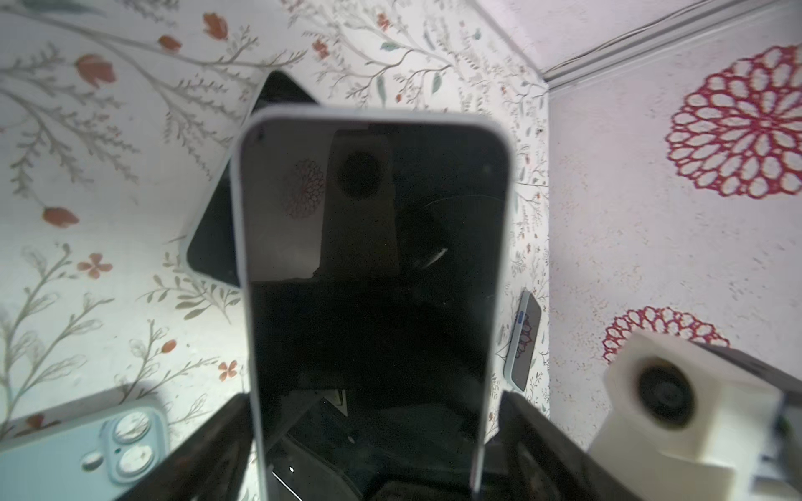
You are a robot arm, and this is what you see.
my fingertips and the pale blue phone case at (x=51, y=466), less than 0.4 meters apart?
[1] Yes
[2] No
1
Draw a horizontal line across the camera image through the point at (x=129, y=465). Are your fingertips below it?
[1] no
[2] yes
1
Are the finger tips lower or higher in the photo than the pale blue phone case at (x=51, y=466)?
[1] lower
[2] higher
2
